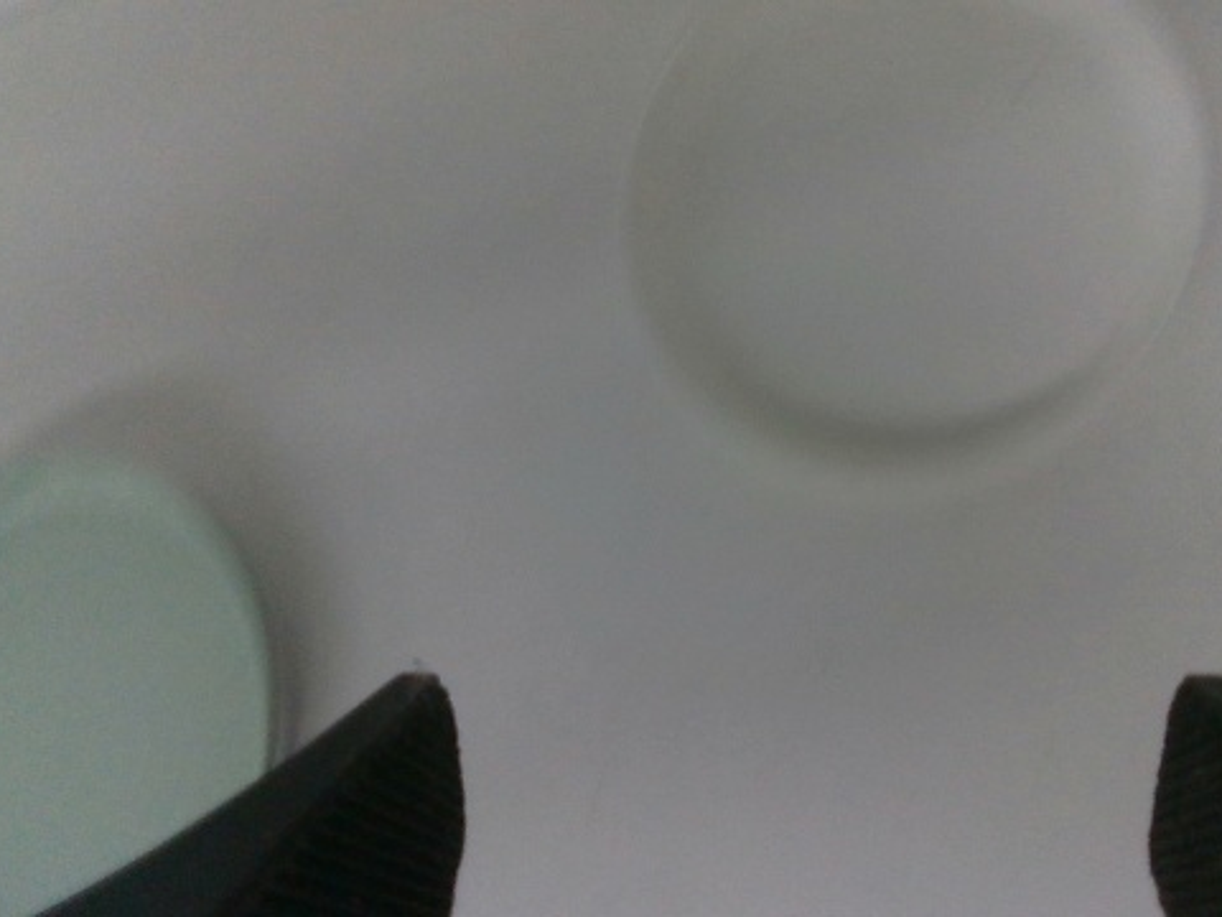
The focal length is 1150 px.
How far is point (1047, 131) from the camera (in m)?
0.386
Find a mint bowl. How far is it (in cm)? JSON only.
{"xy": [82, 666], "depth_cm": 43.4}
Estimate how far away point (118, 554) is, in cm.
44.3
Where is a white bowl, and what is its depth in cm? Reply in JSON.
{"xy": [917, 217], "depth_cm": 39.0}
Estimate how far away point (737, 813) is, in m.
0.368
